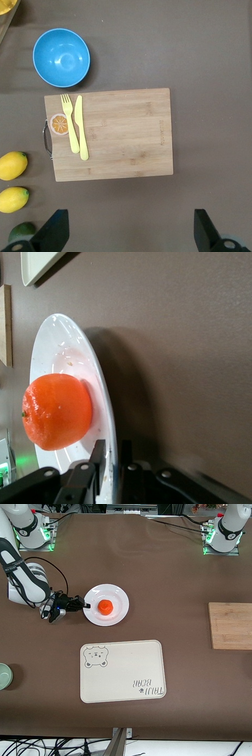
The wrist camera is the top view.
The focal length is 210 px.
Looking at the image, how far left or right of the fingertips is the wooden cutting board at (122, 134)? 5.2cm to the left
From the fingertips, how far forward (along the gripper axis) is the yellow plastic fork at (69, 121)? approx. 39.8cm
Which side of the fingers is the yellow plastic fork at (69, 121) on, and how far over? 18.8cm to the left
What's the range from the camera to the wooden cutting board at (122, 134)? approx. 57.0cm
